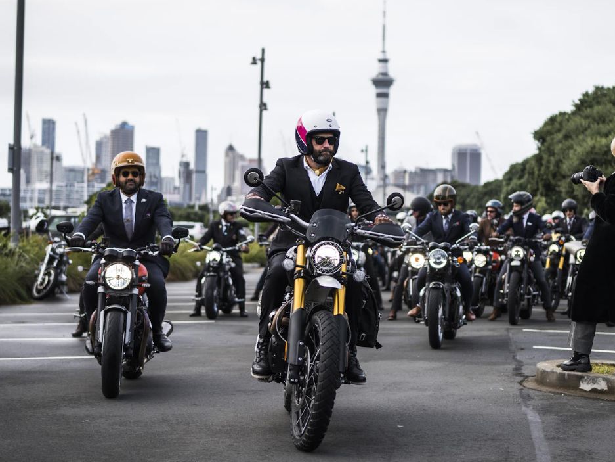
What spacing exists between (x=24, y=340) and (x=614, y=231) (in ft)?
23.1

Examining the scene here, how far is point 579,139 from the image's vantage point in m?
48.6

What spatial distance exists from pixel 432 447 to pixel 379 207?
1.51 metres

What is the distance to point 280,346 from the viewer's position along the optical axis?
21.8 ft

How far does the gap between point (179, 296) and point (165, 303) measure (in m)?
12.7

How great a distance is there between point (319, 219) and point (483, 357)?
4962 mm

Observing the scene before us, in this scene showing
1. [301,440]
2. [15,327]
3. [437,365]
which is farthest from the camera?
[15,327]

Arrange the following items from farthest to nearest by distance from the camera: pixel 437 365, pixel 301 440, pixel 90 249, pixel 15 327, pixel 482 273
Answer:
1. pixel 482 273
2. pixel 15 327
3. pixel 437 365
4. pixel 90 249
5. pixel 301 440

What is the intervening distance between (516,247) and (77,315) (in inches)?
276

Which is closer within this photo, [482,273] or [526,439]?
[526,439]

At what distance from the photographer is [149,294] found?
863 cm

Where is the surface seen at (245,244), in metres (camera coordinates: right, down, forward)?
(-0.99, 0.21, 17.06)

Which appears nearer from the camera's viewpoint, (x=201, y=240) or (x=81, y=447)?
(x=81, y=447)

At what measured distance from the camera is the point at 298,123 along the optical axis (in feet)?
23.1

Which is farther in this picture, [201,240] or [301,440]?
[201,240]

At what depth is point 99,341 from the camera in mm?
8043

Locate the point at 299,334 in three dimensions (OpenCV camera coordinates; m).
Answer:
(-0.05, 0.60, 6.23)

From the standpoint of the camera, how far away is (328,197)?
7.07 metres

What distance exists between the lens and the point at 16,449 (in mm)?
6039

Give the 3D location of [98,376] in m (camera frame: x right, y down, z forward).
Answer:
(-1.79, 1.25, 9.16)

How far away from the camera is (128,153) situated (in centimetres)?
912

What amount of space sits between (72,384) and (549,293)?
8.62m

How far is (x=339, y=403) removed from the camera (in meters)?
7.76
